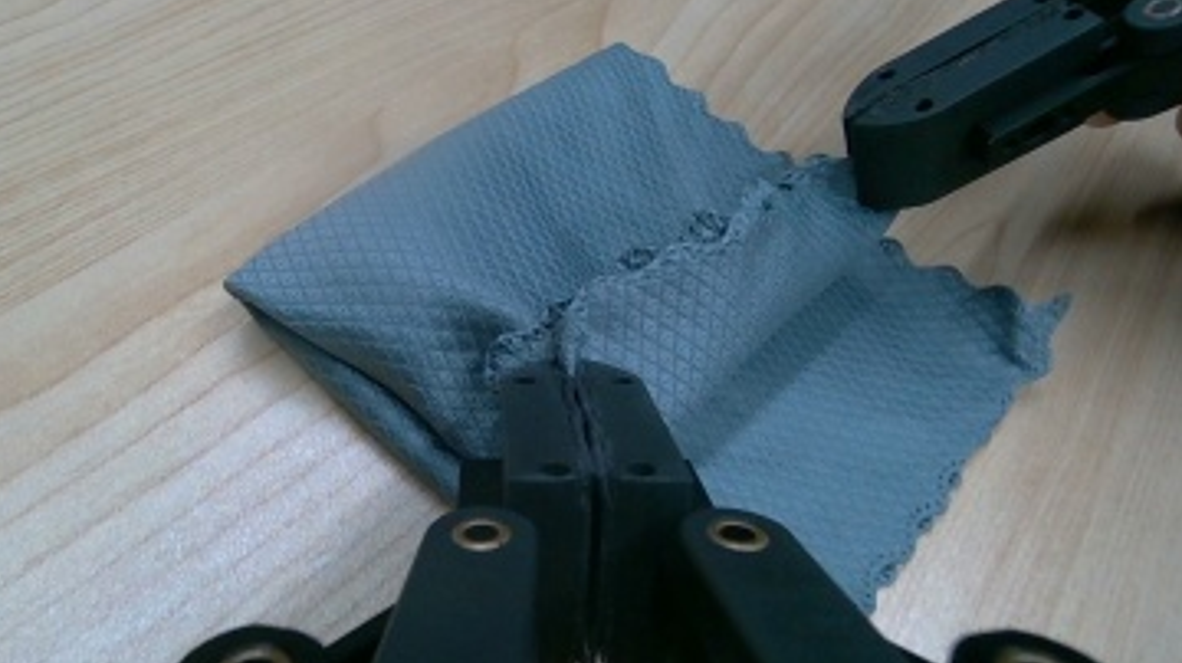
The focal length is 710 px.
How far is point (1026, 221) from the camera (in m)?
0.188
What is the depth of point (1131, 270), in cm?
18.4
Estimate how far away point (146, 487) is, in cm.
11.5
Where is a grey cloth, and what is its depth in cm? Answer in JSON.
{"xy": [589, 231], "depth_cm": 13.9}
